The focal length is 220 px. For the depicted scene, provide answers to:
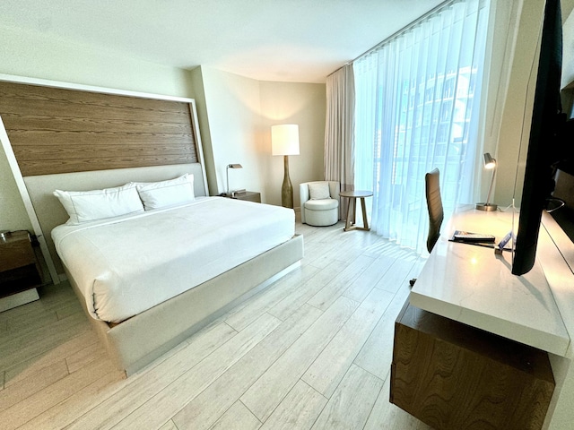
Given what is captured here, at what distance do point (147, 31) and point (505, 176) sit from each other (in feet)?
12.0

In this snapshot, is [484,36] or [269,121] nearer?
[484,36]

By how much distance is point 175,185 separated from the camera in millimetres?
2896

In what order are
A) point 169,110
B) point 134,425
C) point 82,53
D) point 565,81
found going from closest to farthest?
point 134,425 < point 565,81 < point 82,53 < point 169,110

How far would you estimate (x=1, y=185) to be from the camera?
2.14m

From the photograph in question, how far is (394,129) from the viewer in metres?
2.73

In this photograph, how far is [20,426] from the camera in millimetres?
1081

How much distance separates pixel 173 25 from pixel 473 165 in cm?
317

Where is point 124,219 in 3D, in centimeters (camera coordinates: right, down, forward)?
(-166, 4, 227)

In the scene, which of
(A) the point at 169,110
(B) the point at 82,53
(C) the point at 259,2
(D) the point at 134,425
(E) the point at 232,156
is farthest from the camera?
(E) the point at 232,156

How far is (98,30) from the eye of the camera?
214 centimetres

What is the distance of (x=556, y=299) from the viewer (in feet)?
2.20

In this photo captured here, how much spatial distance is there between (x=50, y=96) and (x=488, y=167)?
404 centimetres

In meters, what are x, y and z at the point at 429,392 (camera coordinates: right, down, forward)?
(0.54, 0.68, 0.84)

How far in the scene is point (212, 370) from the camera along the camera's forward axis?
1.33m

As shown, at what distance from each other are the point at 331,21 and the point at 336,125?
5.11ft

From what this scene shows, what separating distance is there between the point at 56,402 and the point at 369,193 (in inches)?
138

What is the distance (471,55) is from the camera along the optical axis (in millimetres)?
1993

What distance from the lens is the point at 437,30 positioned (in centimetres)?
220

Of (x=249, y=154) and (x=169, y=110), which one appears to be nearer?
(x=169, y=110)

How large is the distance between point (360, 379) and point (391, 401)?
32 cm

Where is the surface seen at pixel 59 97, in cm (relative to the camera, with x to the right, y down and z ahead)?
(-238, -124, 233)

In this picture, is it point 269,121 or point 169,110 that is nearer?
point 169,110
